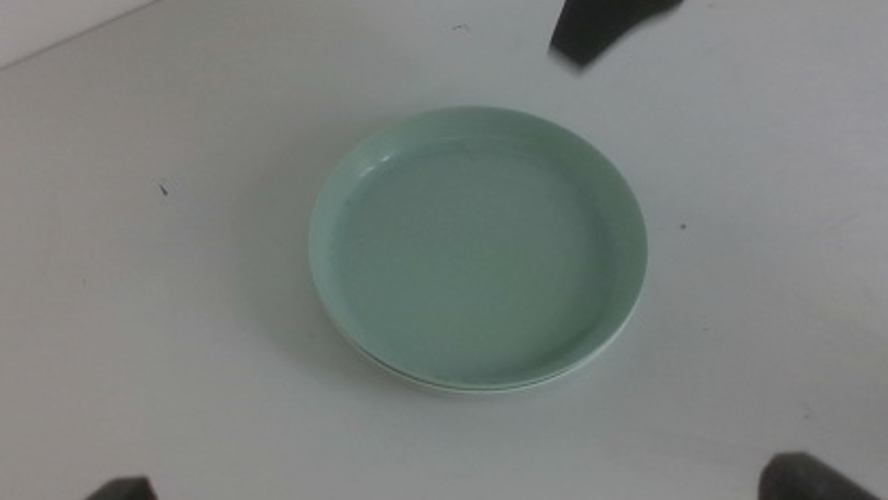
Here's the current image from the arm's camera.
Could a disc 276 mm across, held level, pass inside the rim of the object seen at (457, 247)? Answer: No.
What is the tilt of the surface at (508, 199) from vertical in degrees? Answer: 90°.
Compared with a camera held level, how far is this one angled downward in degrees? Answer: 55°.
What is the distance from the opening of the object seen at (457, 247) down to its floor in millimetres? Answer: 14 mm.
